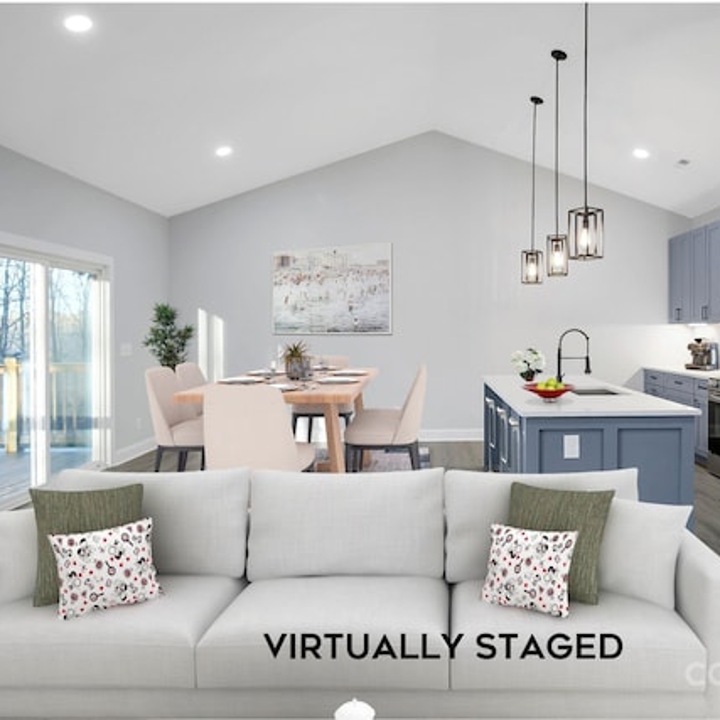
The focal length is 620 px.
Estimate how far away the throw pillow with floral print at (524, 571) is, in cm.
191.9
